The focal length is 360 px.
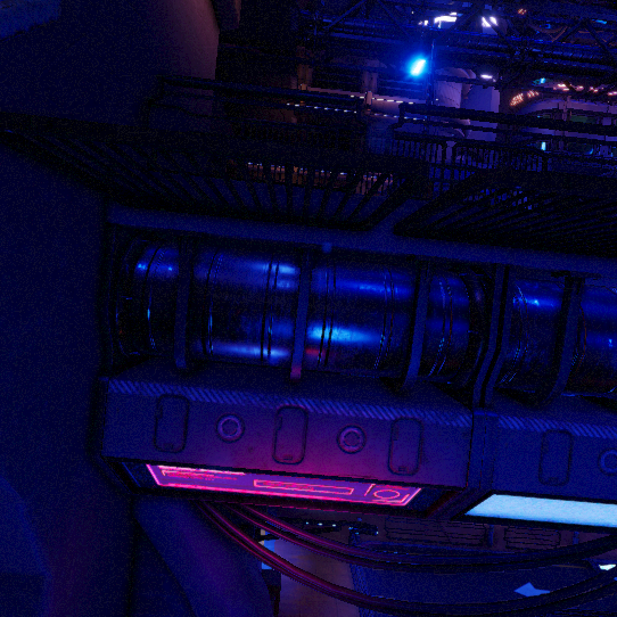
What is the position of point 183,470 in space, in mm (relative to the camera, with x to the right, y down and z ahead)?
(-1722, 2229, 5092)

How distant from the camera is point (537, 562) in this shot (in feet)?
21.3

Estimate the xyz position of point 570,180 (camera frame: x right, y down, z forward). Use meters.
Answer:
(1.65, -0.81, 2.29)

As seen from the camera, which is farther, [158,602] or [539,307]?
[158,602]

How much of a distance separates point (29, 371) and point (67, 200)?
1.69m

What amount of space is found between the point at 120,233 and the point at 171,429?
2.62 m

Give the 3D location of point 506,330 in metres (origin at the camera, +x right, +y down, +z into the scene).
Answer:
(2.48, 0.27, 4.63)

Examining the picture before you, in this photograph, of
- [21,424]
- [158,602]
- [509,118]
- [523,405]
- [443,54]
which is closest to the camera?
[21,424]

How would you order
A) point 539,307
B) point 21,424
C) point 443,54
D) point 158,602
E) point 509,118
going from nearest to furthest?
point 21,424, point 509,118, point 539,307, point 158,602, point 443,54

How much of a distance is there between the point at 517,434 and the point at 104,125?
5507 mm

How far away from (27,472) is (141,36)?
5324mm

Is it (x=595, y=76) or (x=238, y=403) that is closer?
(x=238, y=403)

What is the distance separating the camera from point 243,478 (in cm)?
522

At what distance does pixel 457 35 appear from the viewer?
1669 centimetres

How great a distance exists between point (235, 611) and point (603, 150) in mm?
52480

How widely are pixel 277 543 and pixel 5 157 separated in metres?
18.9

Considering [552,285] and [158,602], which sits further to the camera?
[158,602]

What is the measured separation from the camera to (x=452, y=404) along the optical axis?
5041mm

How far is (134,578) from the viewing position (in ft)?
21.8

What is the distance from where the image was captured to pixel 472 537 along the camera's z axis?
19.3 m

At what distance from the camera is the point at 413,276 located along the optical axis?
16.9 ft

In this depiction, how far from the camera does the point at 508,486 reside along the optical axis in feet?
16.0

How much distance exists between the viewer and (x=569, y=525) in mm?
6022
